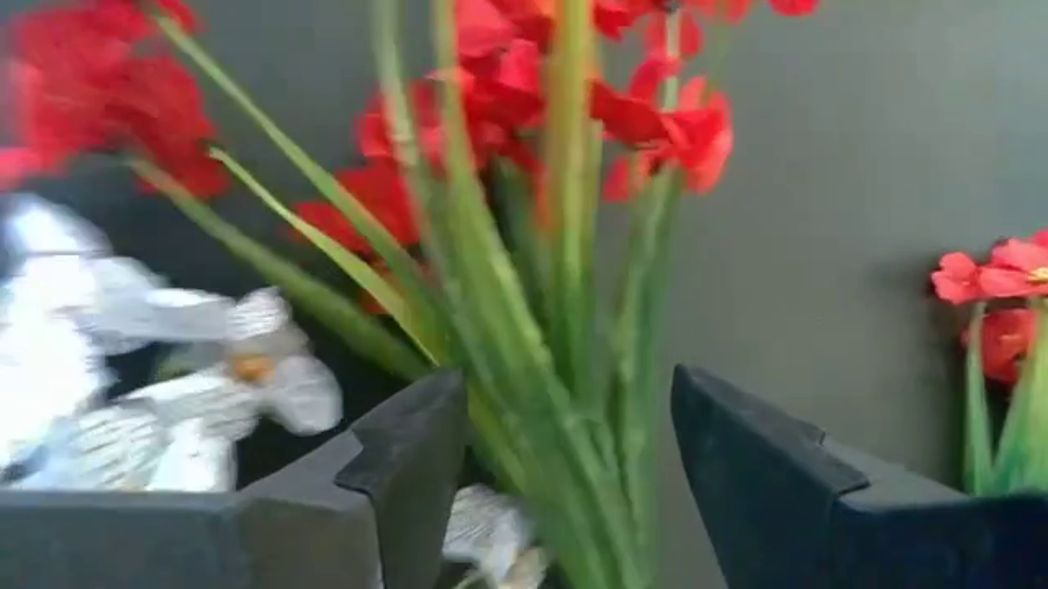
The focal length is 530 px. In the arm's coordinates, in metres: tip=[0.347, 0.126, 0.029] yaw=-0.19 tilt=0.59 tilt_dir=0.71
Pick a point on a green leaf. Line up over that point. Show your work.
Green leaf: pixel (369, 337)
Going straight down, the gripper lands at: (563, 389)
Offset right in the image ≈ -0.040 m
Offset up in the image ≈ 0.012 m
Image right, in the arm's axes = (cos(yaw), sin(yaw)) = (cos(-0.19), sin(-0.19)) = (0.982, -0.189)
Image up, in the arm's axes = (-sin(yaw), cos(yaw)) = (0.189, 0.982)
Move = offset right · image right + offset up · image up = -0.040 · (0.982, -0.189) + 0.012 · (0.189, 0.982) = (-0.037, 0.019) m
New position = tip + move = (0.347, 0.126) + (-0.037, 0.019) = (0.310, 0.145) m
Length of the move = √((-0.037)² + 0.019²) = 0.042 m
Already lined up (within 0.02 m)? 0.042 ≥ 0.02, so no
